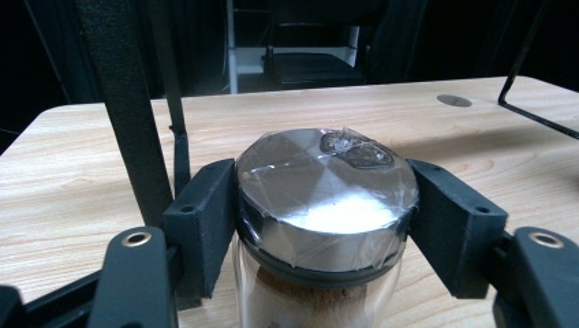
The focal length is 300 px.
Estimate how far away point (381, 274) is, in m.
0.078
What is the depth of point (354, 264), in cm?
7.2
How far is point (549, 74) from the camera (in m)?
1.149
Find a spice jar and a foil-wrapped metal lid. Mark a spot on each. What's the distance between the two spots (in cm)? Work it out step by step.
Spice jar: at (321, 272), depth ~ 7.3 cm
Foil-wrapped metal lid: at (328, 194), depth ~ 8.1 cm
Offset across the image ~ 1.8 cm
Depth offset = 8.1 - 7.3 = 0.8 cm
Straight-line distance = sqrt(offset across the image**2 + depth offset**2) = sqrt(1.8**2 + 0.8**2) = 2.0 cm
